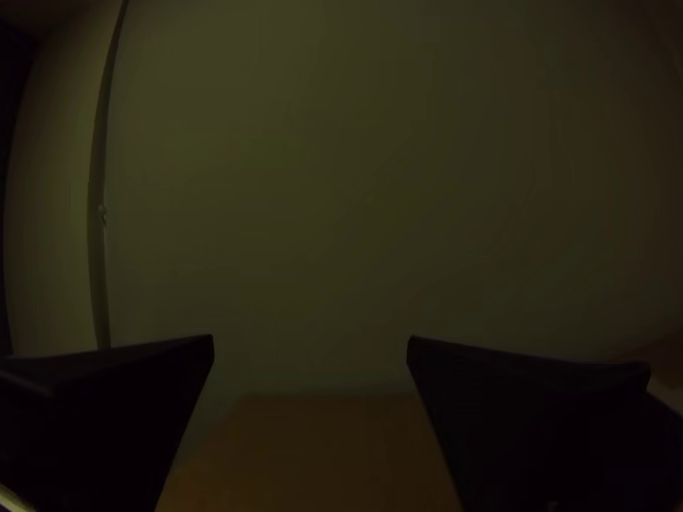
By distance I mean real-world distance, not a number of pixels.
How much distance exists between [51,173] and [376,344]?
36.63 inches

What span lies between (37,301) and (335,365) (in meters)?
0.88

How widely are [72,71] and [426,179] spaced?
39.23 inches

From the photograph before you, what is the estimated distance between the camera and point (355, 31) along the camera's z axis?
22.65 inches

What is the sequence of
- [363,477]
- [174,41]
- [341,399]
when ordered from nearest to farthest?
[363,477] → [341,399] → [174,41]

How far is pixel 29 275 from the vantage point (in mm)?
637

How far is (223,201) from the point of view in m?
0.60

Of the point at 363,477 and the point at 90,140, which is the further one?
the point at 90,140

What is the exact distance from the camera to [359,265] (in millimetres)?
584

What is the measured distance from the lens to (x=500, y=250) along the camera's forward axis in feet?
1.85

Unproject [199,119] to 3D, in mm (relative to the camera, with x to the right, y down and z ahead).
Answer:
(-293, -291, 605)

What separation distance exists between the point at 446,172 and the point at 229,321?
50.1 cm

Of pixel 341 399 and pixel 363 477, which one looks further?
pixel 341 399

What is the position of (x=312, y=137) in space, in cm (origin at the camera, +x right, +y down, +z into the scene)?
(-5.2, -22.3, 59.0)

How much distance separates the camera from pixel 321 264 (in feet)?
1.93

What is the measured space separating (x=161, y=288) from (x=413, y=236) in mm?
518

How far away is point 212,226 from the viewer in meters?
0.61

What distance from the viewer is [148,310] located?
62.3 centimetres

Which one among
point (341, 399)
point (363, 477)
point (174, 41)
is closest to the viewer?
point (363, 477)

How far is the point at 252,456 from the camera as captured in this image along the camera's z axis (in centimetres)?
32.8

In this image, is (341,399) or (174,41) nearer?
(341,399)

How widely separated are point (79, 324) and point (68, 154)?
45.5 cm

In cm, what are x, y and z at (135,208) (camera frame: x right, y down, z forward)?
(-45.6, -11.0, 62.2)
